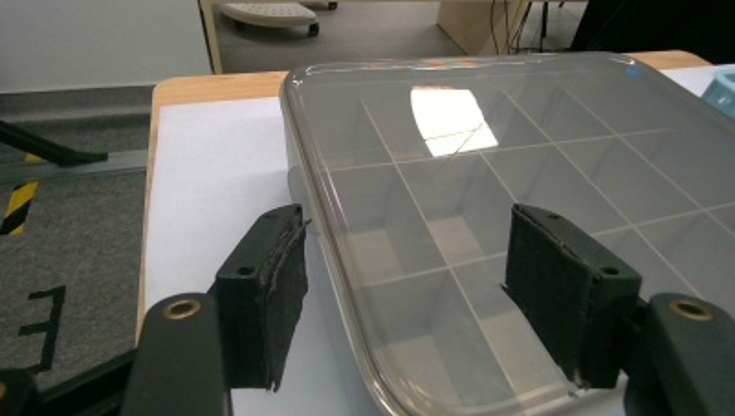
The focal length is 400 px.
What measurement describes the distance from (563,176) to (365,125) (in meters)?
0.136

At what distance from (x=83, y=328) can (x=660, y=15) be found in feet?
5.725

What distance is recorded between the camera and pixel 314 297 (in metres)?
0.242

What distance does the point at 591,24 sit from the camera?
1.432m

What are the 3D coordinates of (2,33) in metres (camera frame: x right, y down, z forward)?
(-0.980, -0.468, 1.063)

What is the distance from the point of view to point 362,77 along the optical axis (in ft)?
0.943

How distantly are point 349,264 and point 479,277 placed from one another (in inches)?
2.96

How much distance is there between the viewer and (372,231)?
20.9 centimetres

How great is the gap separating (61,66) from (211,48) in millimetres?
431

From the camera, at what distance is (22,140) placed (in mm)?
1036

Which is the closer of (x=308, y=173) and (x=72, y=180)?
(x=308, y=173)

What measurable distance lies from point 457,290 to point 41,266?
110.0 centimetres

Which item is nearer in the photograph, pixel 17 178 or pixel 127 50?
pixel 17 178

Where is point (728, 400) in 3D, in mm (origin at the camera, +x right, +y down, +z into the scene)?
(44, 24, 49)

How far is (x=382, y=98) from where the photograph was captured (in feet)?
0.933

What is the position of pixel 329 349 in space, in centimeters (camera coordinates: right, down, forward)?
(-2.2, 7.9, 22.1)

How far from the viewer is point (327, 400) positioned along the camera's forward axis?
0.664ft

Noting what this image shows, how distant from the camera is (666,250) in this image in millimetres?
228

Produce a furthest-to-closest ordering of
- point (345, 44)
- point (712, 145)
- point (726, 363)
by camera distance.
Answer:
point (345, 44) > point (712, 145) > point (726, 363)

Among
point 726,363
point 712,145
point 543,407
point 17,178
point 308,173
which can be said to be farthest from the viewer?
point 17,178

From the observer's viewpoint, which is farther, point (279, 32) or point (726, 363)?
point (279, 32)

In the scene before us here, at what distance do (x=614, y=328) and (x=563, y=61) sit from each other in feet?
1.082

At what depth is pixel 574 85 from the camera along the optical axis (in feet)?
1.110
